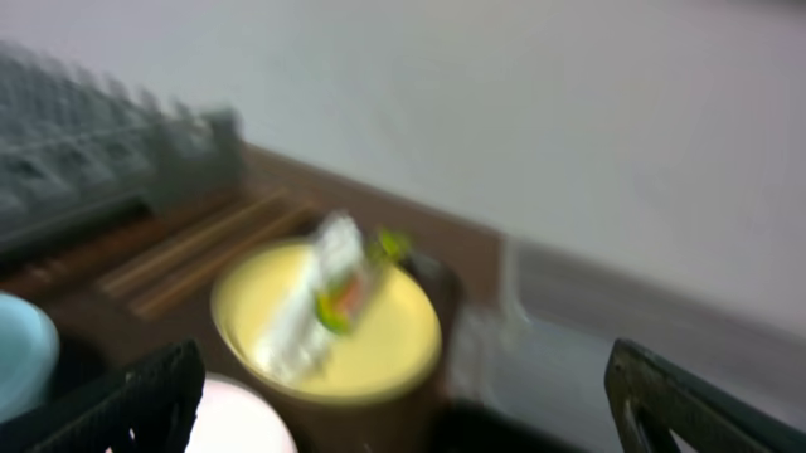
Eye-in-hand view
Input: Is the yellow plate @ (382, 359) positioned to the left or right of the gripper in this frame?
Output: left
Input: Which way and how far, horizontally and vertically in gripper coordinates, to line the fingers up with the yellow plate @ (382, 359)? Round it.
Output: 2 cm left, 17 cm down
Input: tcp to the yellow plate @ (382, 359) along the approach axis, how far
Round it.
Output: 18 cm
